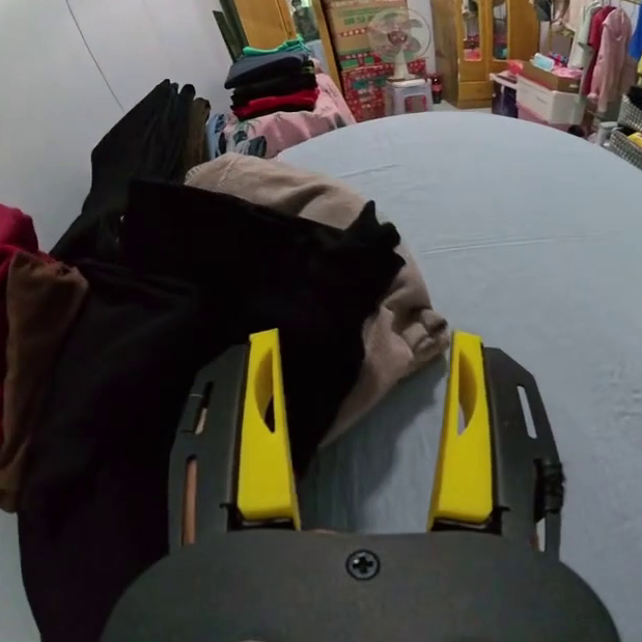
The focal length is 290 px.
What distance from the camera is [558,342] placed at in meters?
0.344

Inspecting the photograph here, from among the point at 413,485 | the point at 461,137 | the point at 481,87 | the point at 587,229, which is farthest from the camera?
the point at 481,87

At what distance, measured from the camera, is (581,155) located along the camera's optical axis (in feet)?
1.798

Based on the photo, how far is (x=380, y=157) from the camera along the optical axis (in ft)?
2.364

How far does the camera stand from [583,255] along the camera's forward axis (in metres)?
0.400

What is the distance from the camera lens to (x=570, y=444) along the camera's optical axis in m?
0.268

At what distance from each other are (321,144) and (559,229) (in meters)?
0.742

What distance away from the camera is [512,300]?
40.3 centimetres

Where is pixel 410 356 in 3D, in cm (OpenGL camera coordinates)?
(9.4, -3.7, -29.6)

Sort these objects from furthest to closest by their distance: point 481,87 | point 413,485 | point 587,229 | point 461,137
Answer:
point 481,87 > point 461,137 > point 587,229 > point 413,485

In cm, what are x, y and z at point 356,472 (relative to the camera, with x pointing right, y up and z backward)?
(4.2, -19.7, -34.7)

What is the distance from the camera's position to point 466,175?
59.1 cm

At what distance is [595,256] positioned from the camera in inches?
15.34

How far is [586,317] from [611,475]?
9.88 inches

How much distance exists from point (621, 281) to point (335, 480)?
1.981 ft

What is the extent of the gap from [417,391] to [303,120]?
1.534 m

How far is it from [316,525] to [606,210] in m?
0.848

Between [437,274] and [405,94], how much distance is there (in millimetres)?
2517

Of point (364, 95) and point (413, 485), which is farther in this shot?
point (364, 95)

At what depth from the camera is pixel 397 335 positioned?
307mm

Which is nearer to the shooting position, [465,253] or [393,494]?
[393,494]

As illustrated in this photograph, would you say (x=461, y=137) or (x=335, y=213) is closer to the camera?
(x=335, y=213)

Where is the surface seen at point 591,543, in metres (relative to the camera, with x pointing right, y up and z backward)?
(0.328, -0.280, -0.189)
